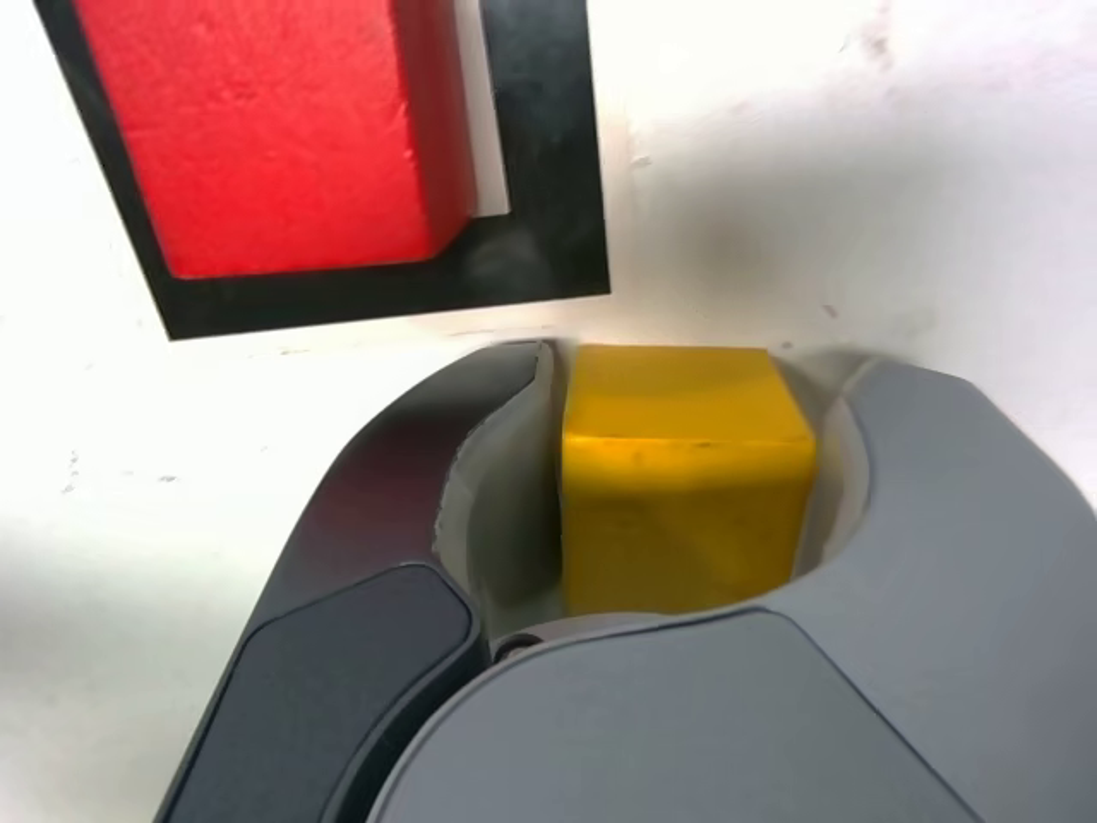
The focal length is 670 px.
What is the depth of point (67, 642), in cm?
19.3
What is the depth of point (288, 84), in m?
0.084
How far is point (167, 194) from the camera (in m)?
0.091
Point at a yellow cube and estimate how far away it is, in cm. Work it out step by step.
Pixel: (684, 489)
Edge pixels: (563, 479), (813, 479)
Size in the image = 813 - 563 = 250 px
Actual size ≈ 3.9 cm
Depth = focal length · actual size / size in the image = 670 · 3.9 / 250 = 10.5 cm
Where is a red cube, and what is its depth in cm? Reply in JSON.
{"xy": [257, 129], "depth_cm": 8.7}
